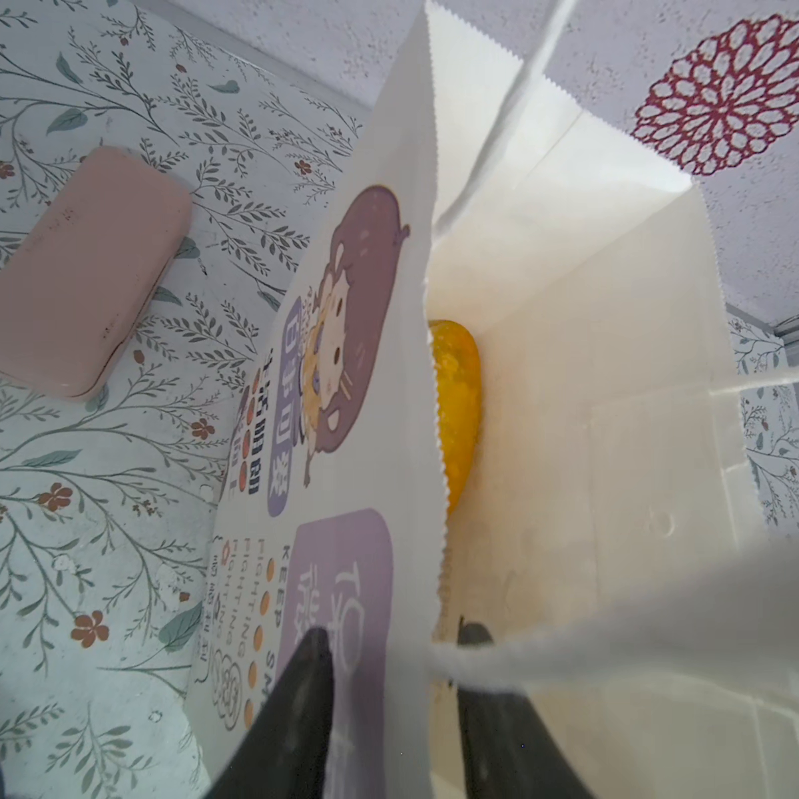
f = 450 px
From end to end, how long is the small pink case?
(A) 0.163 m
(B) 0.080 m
(A)
